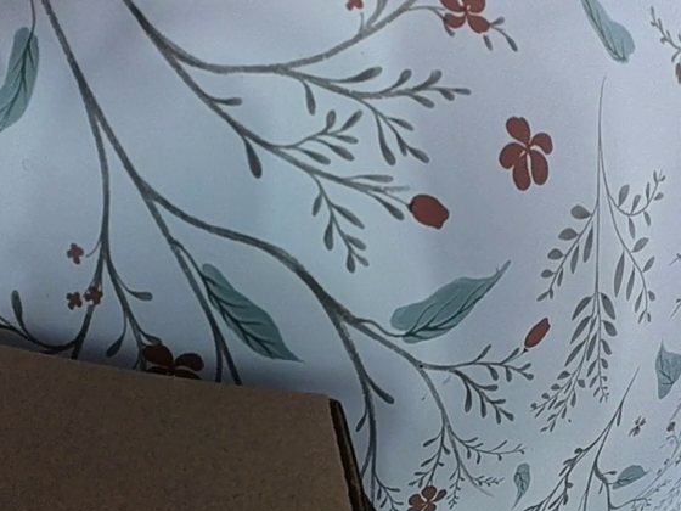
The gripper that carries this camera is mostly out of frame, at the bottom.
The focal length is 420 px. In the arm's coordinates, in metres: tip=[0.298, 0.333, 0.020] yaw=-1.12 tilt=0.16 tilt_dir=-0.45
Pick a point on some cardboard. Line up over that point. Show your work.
Cardboard: at (52, 469)
Where the gripper would land: (293, 474)
Error right in the image ~ -0.042 m
Error up in the image ~ 0.038 m
Image right, in the arm's axes = (cos(yaw), sin(yaw)) = (cos(-1.12), sin(-1.12)) = (0.436, -0.900)
Image up, in the arm's axes = (-sin(yaw), cos(yaw)) = (0.900, 0.436)
Move = error right * image right + error up * image up = -0.042 * (0.436, -0.900) + 0.038 * (0.900, 0.436) = (0.016, 0.054) m
Target = tip + move = (0.298, 0.333) + (0.016, 0.054) = (0.314, 0.387) m
Length of the move = sqrt(0.016**2 + 0.054**2) = 0.056 m
Lined up already (within 0.02 m)? 0.056 >= 0.02, so no
